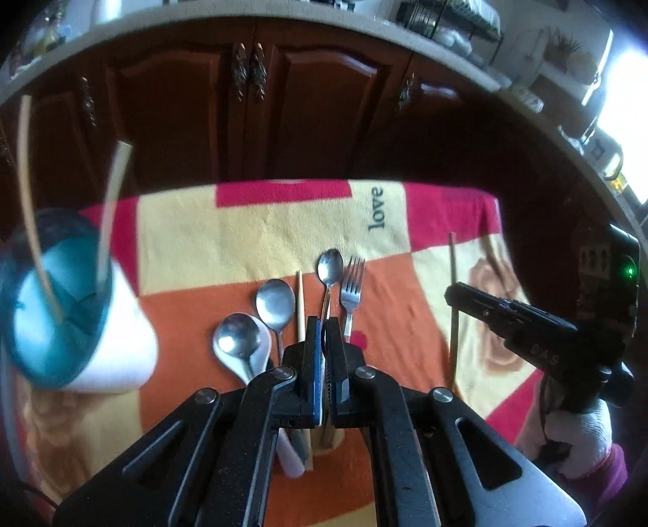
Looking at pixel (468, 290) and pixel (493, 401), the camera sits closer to pixel (468, 290).
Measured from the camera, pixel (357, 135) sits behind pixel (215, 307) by 0.426 m.
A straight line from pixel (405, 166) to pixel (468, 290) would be 0.769 m long.
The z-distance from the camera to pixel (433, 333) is 0.274 m.
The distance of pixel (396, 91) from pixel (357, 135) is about 0.183 m.
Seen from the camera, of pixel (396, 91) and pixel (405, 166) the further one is pixel (405, 166).
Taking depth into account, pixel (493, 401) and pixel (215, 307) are 0.360 m apart.
